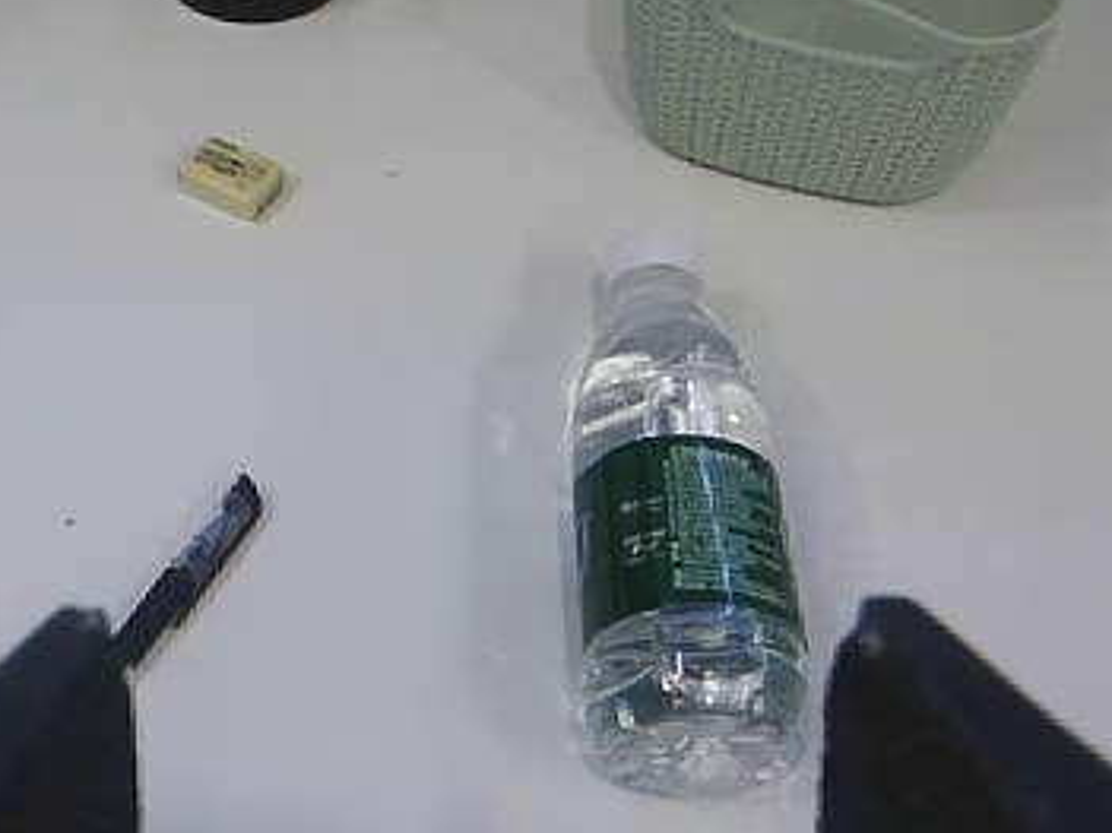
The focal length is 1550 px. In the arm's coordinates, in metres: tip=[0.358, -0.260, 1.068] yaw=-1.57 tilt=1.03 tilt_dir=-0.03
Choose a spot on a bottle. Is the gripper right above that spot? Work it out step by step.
Bottle: at (689, 695)
Going straight down, the gripper lands: below the image
Offset right in the image ≈ 0.071 m
Offset up in the image ≈ 0.095 m
Image right, in the arm's axes = (cos(yaw), sin(yaw)) = (cos(-1.57), sin(-1.57)) = (0.001, -1.000)
Image up, in the arm's axes = (-sin(yaw), cos(yaw)) = (1.000, 0.001)
Move = offset right × image right + offset up × image up = 0.071 × (0.001, -1.000) + 0.095 × (1.000, 0.001) = (0.095, -0.071) m
Target = tip + move = (0.358, -0.260) + (0.095, -0.071) = (0.453, -0.331) m
Length of the move = √(0.095² + (-0.071)²) = 0.119 m
Lined up (within 0.02 m)? 0.119 ≥ 0.02, so no
